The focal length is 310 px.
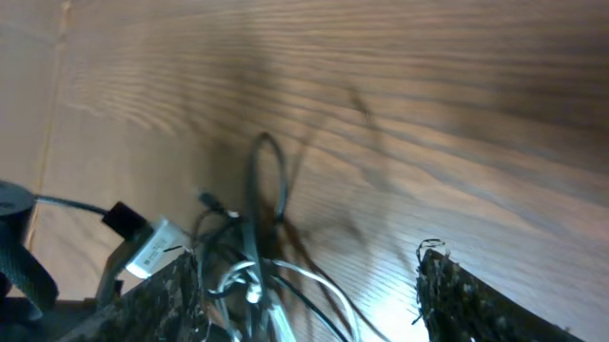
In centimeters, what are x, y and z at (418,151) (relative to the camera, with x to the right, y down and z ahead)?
(7.1, -1.1, 18.9)

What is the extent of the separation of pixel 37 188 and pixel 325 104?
2.456 feet

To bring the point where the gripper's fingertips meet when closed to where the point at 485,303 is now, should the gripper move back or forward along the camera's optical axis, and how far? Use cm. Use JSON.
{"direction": "back", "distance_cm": 3.1}

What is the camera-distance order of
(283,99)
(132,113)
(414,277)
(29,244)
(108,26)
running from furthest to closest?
(29,244) → (108,26) → (132,113) → (283,99) → (414,277)

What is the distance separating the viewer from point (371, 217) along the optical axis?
204mm

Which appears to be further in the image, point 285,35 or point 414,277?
point 285,35

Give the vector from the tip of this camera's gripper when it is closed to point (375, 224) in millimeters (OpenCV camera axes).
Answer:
(49, 1, 108)

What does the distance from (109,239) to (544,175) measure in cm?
50.9

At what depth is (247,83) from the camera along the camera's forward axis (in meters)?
0.29

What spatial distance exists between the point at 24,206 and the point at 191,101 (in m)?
0.19

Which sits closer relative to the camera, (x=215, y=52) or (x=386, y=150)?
(x=386, y=150)

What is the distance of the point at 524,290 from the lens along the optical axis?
0.15 metres

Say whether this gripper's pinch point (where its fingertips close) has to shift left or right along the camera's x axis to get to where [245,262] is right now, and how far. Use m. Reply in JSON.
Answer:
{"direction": "left", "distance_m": 0.047}

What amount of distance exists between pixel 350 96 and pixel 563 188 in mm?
131

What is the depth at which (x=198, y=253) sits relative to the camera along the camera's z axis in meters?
0.31

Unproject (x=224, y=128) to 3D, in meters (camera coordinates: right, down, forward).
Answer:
(-0.076, -0.040, 0.303)

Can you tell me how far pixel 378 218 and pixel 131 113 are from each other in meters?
0.38

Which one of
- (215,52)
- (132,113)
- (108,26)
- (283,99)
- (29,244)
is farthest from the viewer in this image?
(29,244)

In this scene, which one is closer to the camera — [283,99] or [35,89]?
[283,99]

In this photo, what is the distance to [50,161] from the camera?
25.31 inches

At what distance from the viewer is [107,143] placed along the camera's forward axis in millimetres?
473

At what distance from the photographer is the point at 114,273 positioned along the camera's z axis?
0.671ft

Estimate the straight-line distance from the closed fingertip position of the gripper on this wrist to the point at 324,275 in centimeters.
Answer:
13.7

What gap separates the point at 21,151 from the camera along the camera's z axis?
642mm

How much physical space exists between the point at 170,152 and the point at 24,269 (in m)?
0.20

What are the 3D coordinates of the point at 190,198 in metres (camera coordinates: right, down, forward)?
(-0.119, 0.031, 0.330)

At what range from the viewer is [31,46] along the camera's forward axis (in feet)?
2.04
